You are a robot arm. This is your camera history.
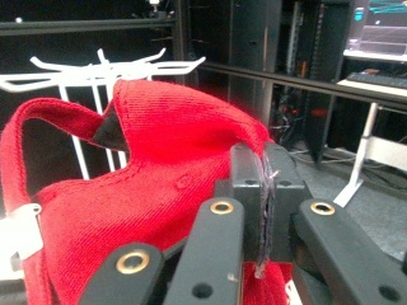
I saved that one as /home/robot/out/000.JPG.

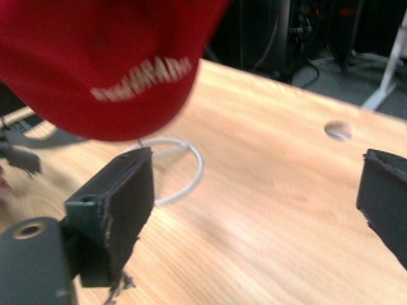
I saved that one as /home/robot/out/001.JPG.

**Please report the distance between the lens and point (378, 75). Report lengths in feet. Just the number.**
5.6

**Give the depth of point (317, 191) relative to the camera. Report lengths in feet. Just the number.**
1.2

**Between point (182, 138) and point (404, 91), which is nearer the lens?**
point (182, 138)

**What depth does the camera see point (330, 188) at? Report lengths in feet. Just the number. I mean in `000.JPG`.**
5.8

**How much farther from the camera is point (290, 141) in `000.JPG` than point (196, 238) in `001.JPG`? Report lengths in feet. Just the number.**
6.1

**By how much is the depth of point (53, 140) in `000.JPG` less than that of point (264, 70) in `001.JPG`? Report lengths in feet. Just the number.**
1.2

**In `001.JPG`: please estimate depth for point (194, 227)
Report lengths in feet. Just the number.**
1.1

